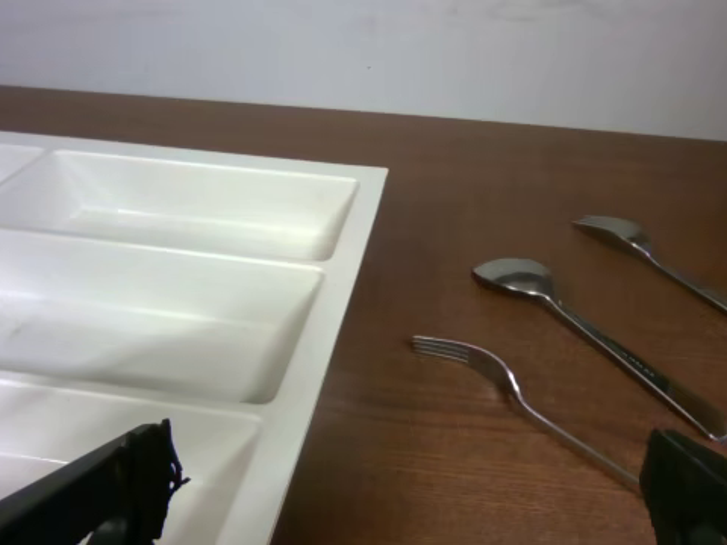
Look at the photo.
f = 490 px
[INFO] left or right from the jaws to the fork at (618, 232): right
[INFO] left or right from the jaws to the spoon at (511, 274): right
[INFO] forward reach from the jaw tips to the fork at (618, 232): 0.306 m
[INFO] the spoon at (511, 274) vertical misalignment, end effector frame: down: 0.080 m
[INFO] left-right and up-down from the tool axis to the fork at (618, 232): right: 0.172 m, down: 0.066 m
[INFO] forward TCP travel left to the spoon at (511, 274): 0.252 m
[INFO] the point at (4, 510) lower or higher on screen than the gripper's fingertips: lower
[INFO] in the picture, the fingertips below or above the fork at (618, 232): below
